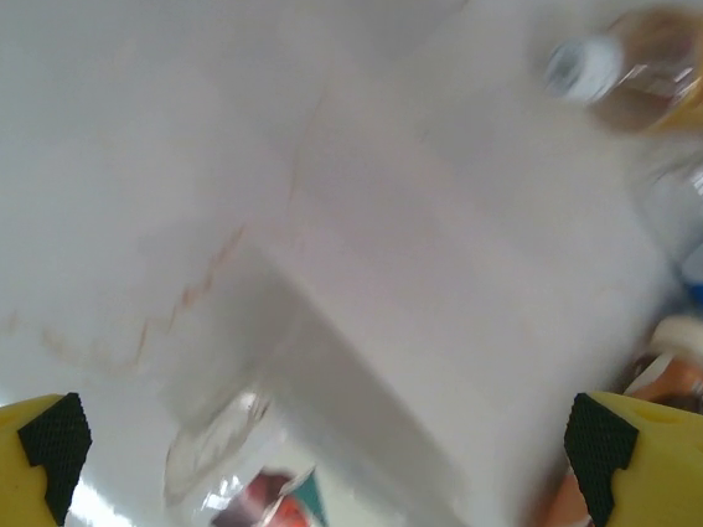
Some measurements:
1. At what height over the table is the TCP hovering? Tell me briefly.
The drop is 0.136 metres.
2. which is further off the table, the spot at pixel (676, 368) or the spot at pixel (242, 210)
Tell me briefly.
The spot at pixel (676, 368) is higher.
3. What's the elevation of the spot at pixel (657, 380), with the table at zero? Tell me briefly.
It's 0.025 metres up.
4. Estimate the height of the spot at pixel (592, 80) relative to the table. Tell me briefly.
Its height is 0.043 metres.
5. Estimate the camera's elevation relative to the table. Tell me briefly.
The camera is at 0.226 metres.
